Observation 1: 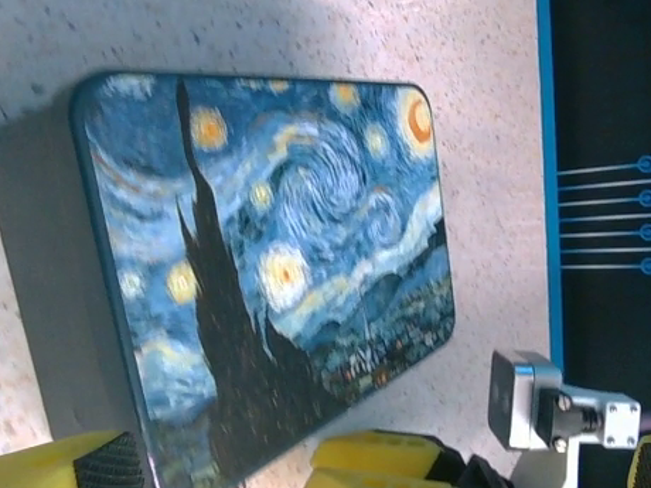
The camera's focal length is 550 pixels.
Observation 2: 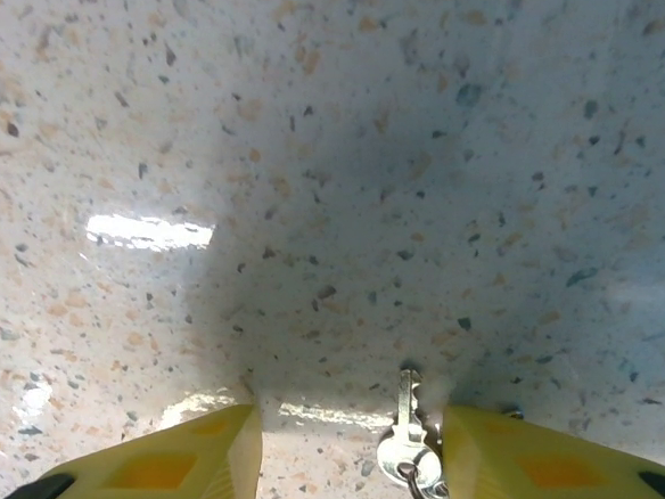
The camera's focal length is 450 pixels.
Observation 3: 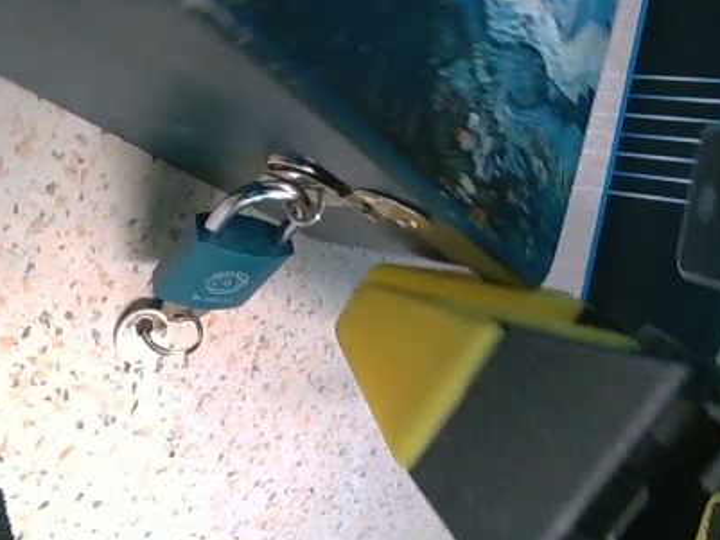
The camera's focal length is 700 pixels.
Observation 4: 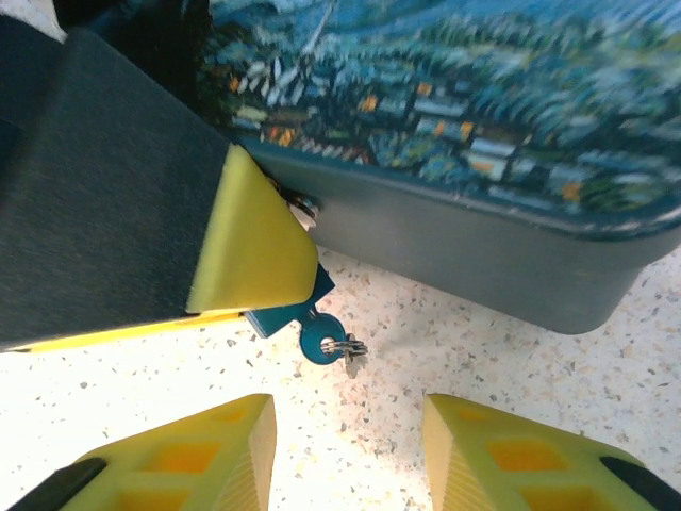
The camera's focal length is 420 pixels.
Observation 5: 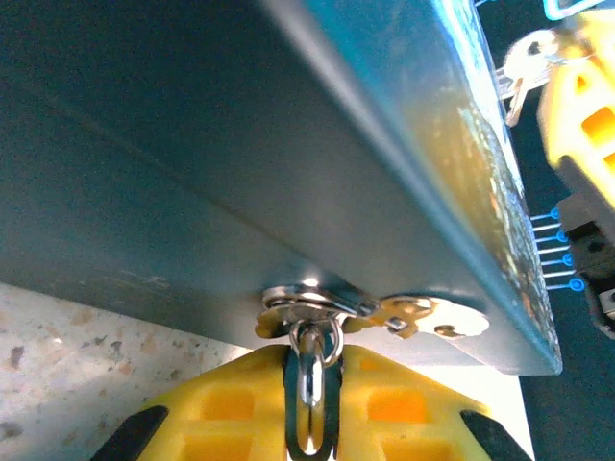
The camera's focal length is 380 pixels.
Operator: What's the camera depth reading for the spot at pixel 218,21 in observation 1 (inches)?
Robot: 10.7 in.
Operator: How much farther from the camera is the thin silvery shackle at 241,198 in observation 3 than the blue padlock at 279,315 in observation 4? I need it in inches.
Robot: 0.9 in.
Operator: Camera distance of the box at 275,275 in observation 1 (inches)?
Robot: 7.7 in.
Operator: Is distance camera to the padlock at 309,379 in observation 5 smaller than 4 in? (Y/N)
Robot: Y.
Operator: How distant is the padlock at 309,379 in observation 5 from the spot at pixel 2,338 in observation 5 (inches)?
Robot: 2.1 in.
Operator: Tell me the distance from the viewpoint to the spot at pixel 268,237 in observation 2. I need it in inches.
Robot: 3.1 in.
